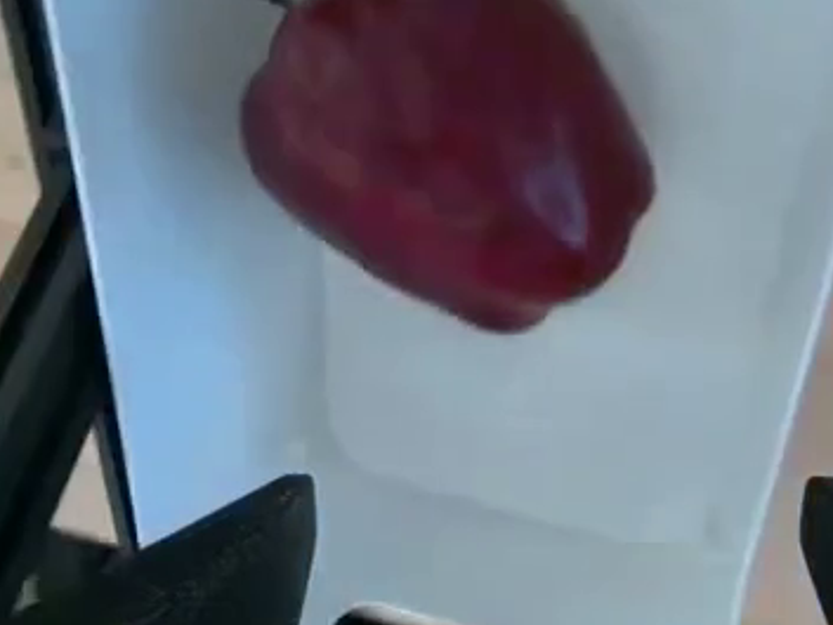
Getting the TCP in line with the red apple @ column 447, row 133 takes 1.7 cm to the left and 4.9 cm up.
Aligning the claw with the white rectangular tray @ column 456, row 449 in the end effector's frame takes 1.9 cm to the left and 4.3 cm down.
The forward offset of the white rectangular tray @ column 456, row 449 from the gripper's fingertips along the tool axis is 10.8 cm.
